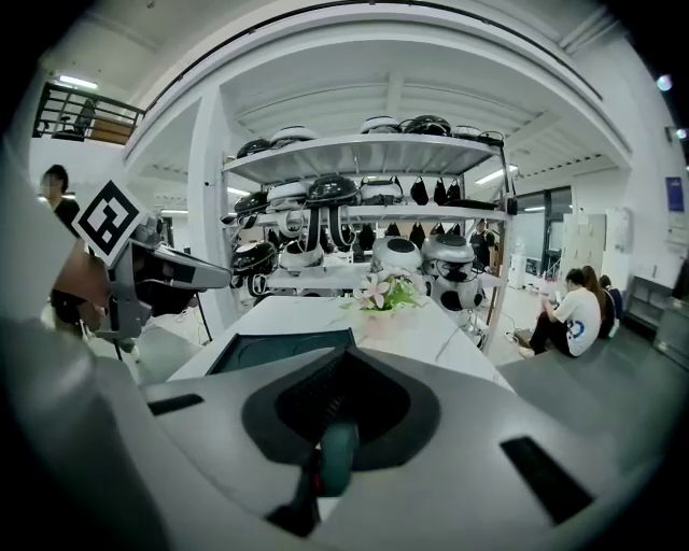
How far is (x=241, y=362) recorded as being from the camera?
0.23 meters

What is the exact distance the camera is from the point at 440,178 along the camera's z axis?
1.28m

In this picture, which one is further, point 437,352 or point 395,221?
point 395,221

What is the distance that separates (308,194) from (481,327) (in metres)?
1.49

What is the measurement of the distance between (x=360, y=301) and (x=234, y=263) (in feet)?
3.57

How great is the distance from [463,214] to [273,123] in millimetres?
2535

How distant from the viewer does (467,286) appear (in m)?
0.82

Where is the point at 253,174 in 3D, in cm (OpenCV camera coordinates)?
(-79.5, -78.9, 115.2)

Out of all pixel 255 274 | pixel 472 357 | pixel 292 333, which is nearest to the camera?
pixel 472 357

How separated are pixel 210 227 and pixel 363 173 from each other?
132.7 cm

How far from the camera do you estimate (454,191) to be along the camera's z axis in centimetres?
129.0

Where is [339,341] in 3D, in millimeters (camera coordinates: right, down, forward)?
(-16, 139, 293)

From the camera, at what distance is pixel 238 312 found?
1181mm

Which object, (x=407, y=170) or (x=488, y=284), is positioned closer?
(x=488, y=284)

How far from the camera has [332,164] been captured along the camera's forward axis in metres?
1.14

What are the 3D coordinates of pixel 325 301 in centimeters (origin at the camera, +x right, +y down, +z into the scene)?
(-8.8, 13.2, 63.4)

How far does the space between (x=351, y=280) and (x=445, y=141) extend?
39.38 inches

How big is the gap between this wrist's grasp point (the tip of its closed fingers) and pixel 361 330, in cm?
35.9

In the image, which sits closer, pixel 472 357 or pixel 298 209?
pixel 472 357

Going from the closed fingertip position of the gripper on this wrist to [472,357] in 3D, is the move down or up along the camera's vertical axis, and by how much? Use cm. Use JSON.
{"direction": "down", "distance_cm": 15.3}

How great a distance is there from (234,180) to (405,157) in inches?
151.91

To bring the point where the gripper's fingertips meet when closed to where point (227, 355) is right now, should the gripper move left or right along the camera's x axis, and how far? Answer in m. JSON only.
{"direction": "left", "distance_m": 0.212}

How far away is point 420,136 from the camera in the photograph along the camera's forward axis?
0.72 metres

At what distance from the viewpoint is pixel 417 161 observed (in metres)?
1.08

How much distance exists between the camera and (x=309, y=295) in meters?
1.23

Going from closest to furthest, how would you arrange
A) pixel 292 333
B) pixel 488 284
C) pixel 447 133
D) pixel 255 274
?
pixel 292 333, pixel 447 133, pixel 488 284, pixel 255 274

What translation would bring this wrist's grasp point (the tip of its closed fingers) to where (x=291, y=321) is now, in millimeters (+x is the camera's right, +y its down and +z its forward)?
(-175, 117, 388)
